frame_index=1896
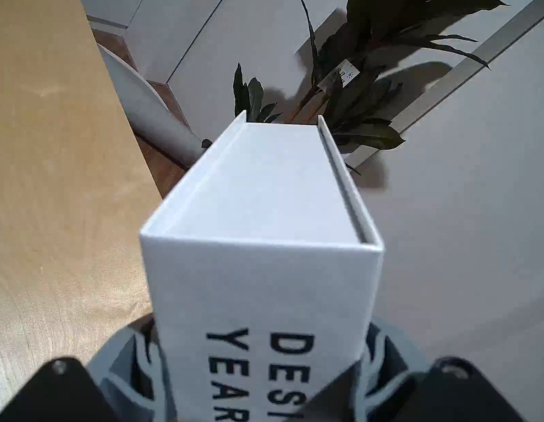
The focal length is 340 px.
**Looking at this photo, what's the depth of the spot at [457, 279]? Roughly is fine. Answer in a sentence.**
In this image, the depth of the spot at [457, 279] is roughly 122 centimeters.

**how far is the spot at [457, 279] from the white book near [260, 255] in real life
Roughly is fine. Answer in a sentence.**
The real-world distance between the white book near [260, 255] and the spot at [457, 279] is approximately 138 centimeters.

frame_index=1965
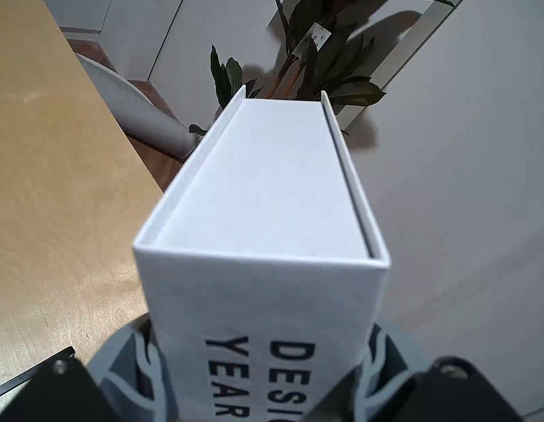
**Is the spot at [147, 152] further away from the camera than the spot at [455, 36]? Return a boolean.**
True

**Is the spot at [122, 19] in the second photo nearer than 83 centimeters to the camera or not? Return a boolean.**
False

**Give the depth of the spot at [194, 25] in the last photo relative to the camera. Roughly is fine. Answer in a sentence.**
The range from the camera to the spot at [194, 25] in the last photo is 184 centimeters.

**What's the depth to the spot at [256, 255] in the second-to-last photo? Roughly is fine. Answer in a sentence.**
The camera sees the spot at [256, 255] in the second-to-last photo at a depth of 7 centimeters.

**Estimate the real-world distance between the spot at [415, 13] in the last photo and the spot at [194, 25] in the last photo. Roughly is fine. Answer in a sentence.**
The spot at [415, 13] in the last photo and the spot at [194, 25] in the last photo are 131 centimeters apart.

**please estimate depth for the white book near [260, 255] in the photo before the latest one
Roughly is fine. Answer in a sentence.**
From where the picture was taken, the white book near [260, 255] in the photo before the latest one is about 7 centimeters away.

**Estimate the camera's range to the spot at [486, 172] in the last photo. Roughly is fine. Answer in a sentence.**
The estimated depth of the spot at [486, 172] in the last photo from the camera is 115 centimeters.

